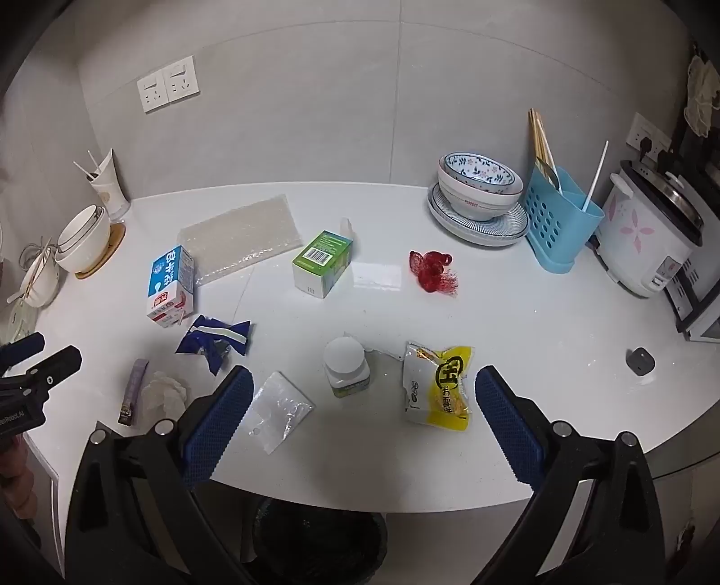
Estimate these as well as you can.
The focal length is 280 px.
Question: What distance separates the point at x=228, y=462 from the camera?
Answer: Depth: 231 millimeters.

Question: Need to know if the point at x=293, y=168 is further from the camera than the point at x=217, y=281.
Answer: yes

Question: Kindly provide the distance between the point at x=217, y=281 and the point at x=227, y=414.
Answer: Best guess: 360 millimeters.

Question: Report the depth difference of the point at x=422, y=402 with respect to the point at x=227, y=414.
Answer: Roughly 191 millimeters farther from the camera.

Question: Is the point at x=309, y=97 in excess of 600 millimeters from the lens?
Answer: no

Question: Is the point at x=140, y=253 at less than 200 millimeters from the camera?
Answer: no

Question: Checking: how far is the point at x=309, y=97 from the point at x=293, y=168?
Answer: It's about 160 millimeters.

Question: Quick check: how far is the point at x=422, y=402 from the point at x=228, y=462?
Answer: About 221 millimeters apart.

